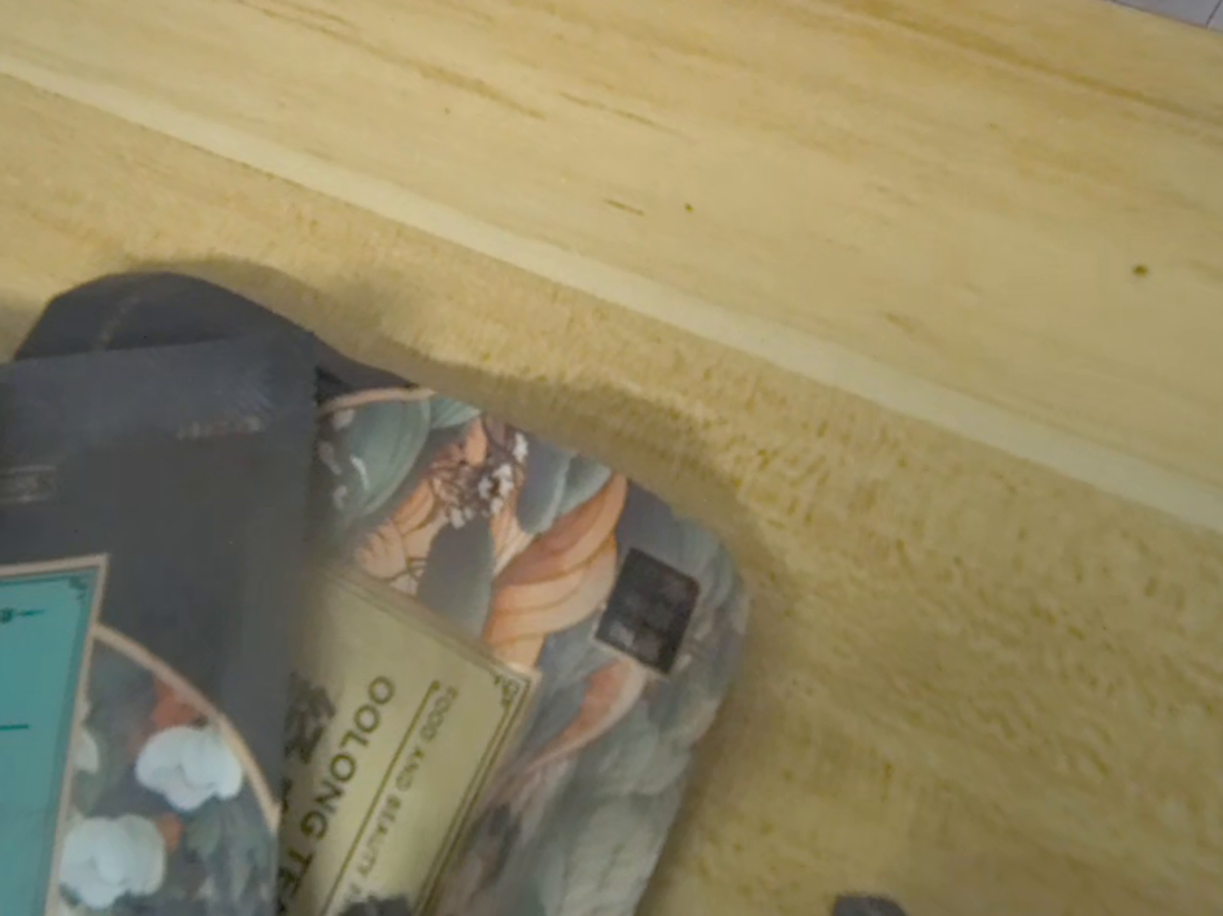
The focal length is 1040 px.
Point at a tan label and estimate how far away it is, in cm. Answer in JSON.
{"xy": [406, 710], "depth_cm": 10.4}
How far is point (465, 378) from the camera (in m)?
0.12
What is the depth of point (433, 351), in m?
0.12
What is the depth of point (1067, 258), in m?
0.12
